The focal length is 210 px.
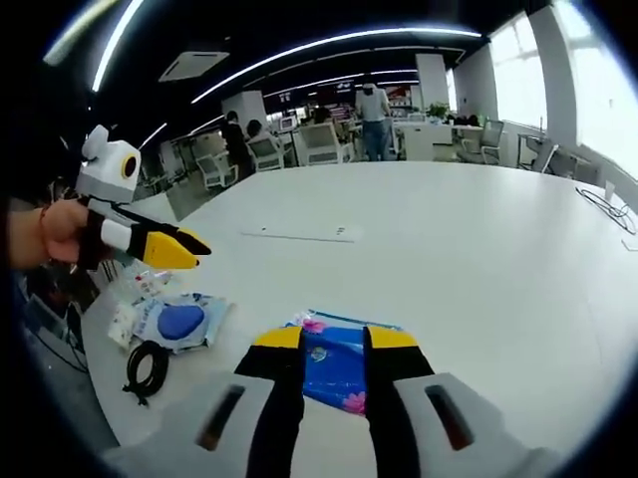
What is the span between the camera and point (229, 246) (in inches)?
18.10

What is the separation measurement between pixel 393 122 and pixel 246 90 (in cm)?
421.3

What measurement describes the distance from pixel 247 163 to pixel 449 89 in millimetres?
5344

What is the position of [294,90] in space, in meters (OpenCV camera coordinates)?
(-0.576, -2.360, 2.872)

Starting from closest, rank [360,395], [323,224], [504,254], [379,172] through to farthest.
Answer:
[360,395] → [504,254] → [323,224] → [379,172]

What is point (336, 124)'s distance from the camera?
227.5 centimetres

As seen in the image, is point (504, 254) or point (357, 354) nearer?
point (357, 354)

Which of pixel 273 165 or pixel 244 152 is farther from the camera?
pixel 244 152

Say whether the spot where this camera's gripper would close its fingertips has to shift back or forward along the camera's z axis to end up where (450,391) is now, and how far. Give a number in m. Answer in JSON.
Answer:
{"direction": "back", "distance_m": 0.084}

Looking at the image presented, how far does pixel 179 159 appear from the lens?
13.869 ft

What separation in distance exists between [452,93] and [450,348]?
6342mm

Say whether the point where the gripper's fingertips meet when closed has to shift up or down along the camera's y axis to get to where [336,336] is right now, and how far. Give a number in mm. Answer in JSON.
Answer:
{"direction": "down", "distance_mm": 56}

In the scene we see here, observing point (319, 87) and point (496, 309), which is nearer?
point (496, 309)

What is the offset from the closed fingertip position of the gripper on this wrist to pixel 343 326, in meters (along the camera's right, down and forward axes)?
(0.006, 0.059, 0.111)

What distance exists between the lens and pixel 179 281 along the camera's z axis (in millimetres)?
366

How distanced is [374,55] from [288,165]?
155.51 inches

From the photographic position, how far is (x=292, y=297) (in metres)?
0.297

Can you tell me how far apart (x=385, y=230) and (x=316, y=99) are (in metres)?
3.251

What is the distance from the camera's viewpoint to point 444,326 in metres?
0.207

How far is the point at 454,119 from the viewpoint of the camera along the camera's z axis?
2442 mm

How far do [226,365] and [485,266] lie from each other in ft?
1.314

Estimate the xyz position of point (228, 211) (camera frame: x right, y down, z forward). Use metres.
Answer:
(-0.348, -0.073, 0.669)

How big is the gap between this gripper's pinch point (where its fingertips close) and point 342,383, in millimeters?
101

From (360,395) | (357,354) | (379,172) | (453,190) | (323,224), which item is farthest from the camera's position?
(379,172)

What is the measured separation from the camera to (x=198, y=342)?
214mm

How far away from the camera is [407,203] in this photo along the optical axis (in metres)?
0.489

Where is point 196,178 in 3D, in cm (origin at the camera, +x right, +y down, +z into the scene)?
(-330.1, -134.4, 437.6)
